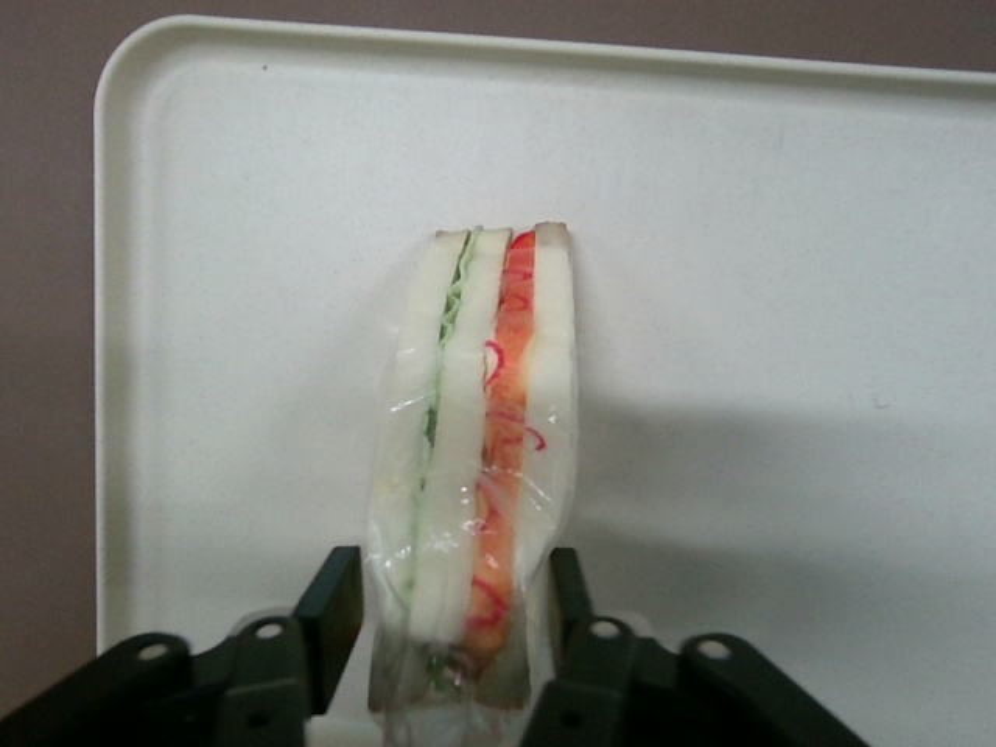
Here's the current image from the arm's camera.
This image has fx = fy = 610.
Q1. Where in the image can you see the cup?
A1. not in frame

